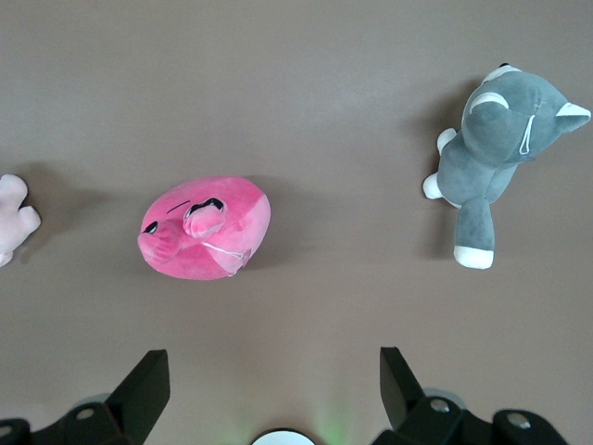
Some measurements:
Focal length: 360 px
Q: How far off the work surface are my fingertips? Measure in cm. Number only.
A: 42.9
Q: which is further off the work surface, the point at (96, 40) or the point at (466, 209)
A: point at (466, 209)
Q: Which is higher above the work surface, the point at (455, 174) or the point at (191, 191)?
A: point at (191, 191)
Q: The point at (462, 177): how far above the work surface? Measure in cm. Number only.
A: 7.9
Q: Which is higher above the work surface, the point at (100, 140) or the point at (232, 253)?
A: point at (232, 253)
